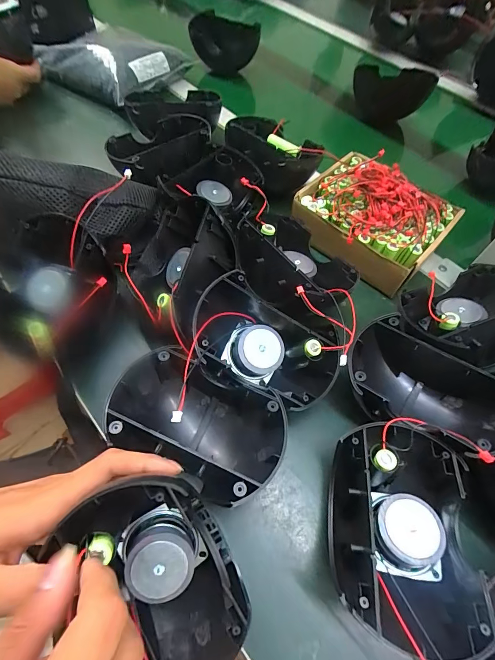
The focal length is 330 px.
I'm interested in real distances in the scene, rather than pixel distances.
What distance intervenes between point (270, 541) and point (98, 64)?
74.9 centimetres

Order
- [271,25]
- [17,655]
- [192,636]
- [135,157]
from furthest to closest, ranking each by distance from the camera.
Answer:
[271,25], [135,157], [192,636], [17,655]

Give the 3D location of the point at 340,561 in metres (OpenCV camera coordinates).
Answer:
(0.069, 0.173, 0.248)

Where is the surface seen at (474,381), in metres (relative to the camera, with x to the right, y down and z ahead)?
(0.219, 0.049, 0.322)

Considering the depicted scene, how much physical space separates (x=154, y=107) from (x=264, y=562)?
54.4cm

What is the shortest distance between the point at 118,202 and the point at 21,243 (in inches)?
4.00

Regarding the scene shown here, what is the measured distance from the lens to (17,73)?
55.1cm

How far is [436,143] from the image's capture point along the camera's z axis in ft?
2.322

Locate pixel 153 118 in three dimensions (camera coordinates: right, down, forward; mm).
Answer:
(-127, -288, 453)

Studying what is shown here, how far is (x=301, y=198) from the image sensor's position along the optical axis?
15.49 inches

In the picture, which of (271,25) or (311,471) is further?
(271,25)

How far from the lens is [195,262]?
0.313m

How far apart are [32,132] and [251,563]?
0.730 m

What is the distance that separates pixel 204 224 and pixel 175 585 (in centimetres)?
27.4

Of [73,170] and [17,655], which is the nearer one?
[17,655]

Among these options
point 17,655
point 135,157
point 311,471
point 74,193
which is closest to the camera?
point 17,655

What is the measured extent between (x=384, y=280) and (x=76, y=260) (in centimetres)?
31.9

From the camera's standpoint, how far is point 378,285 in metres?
0.386

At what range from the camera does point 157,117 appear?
452mm

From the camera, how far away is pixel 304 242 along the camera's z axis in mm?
360

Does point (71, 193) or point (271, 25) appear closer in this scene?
point (71, 193)

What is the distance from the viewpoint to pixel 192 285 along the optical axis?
316 millimetres

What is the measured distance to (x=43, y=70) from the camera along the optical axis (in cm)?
62.5
